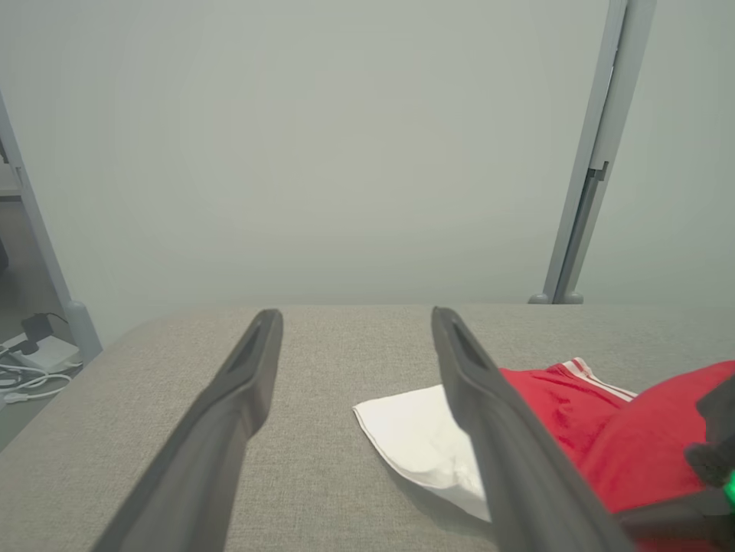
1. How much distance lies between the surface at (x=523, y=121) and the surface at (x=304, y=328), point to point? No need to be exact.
Around 51 centimetres.
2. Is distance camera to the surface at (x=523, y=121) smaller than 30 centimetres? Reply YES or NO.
NO.
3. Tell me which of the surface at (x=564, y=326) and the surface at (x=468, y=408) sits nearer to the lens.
The surface at (x=468, y=408).
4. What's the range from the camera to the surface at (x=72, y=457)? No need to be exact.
Around 26 centimetres.
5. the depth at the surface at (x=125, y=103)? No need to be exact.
Around 58 centimetres.
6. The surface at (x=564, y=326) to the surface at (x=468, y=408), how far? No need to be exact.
Around 39 centimetres.
